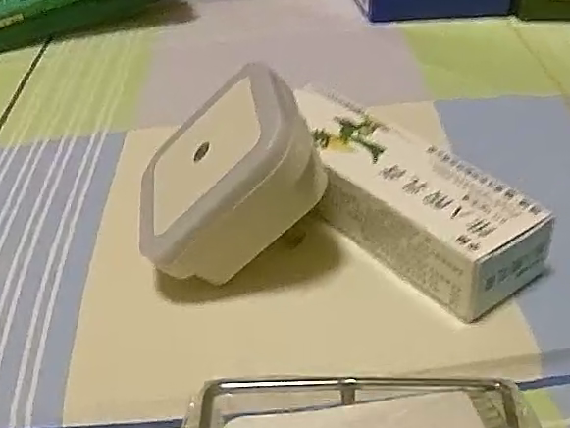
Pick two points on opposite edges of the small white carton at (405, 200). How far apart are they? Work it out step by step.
Actual size ≈ 4.5 cm
Opposite edges: (370, 253), (442, 147)
Size in pixels = √((442 − 370)² + (253 − 147)²) = 128 px
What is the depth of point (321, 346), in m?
0.219
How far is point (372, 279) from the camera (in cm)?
24.1
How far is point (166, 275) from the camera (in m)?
0.242
